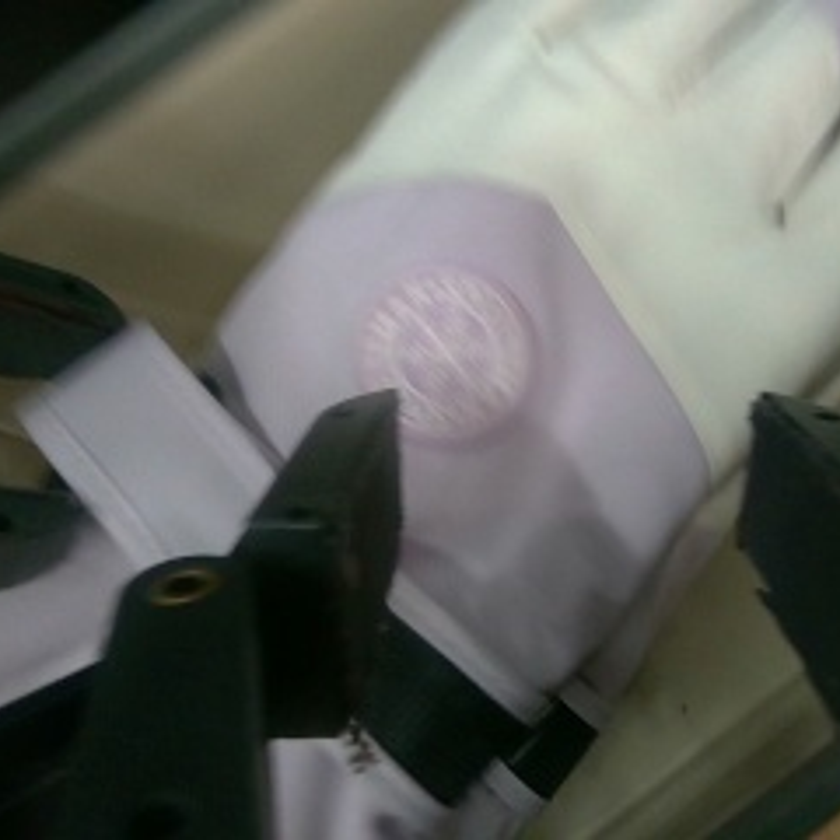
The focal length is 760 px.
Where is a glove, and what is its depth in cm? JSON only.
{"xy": [600, 246], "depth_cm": 13.2}
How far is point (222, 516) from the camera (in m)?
0.11
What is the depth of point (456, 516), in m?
0.12
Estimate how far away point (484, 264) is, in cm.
13.0
